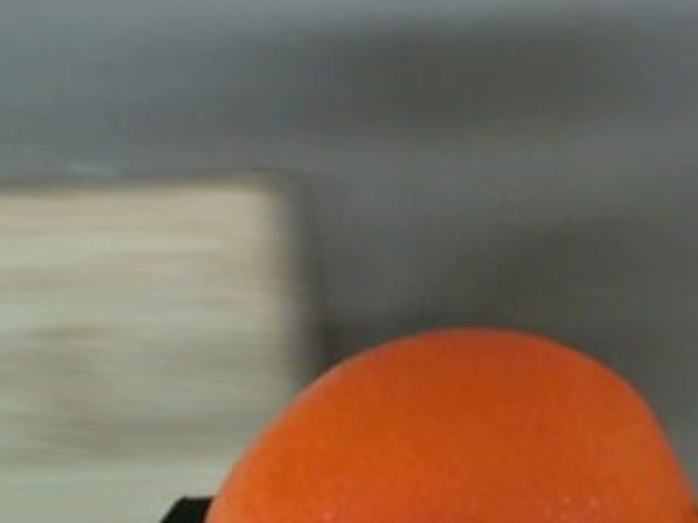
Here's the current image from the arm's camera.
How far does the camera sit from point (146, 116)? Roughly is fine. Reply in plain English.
About 0.26 m from the camera.
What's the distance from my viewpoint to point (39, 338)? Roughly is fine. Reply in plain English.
Its depth is about 0.27 m.
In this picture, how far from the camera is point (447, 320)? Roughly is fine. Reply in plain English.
0.27 m or so.
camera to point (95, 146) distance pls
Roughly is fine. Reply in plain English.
I'd say 0.27 m.
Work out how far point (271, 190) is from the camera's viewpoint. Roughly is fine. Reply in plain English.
0.25 m or so.
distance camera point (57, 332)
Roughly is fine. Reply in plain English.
Point (57, 332) sits about 0.27 m away.
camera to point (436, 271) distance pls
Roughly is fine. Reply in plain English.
I'd estimate 0.27 m.
